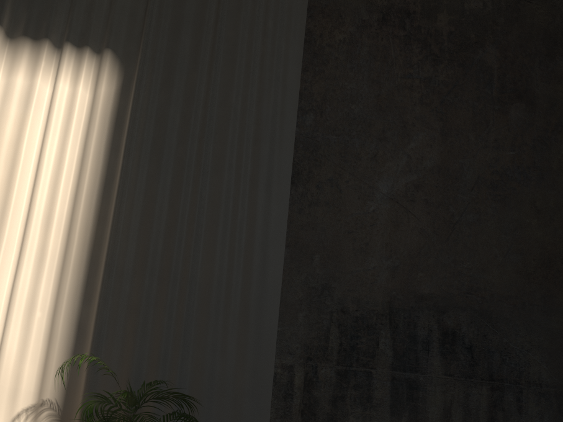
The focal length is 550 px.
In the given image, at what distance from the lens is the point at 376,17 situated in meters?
6.43

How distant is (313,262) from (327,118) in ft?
5.21

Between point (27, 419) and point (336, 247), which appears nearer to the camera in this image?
point (27, 419)

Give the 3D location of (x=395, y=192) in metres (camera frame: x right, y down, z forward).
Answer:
(1.18, -0.18, 5.76)

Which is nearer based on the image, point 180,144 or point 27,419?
point 27,419

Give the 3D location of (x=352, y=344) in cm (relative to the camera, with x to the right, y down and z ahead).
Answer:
(69, 129, 516)

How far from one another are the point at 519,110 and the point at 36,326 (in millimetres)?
5510

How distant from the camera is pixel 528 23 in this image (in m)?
6.75

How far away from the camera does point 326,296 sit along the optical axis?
17.3ft

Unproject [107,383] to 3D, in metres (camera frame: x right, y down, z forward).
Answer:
(-1.51, 1.49, 4.57)

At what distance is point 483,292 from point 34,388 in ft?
14.3

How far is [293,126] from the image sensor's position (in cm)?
566

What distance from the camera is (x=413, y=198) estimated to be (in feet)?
18.9

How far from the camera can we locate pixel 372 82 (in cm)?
615

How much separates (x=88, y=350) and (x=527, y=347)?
4240mm

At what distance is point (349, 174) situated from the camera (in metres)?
5.74

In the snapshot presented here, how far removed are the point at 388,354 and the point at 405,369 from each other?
8.7 inches

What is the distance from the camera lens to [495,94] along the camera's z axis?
20.8 ft

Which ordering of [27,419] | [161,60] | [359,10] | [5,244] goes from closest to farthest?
[27,419] < [5,244] < [161,60] < [359,10]

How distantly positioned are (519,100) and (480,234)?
172cm

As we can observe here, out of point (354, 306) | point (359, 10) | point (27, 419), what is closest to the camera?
point (27, 419)

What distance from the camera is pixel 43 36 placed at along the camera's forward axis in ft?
18.1

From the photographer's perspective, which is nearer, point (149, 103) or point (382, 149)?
point (149, 103)
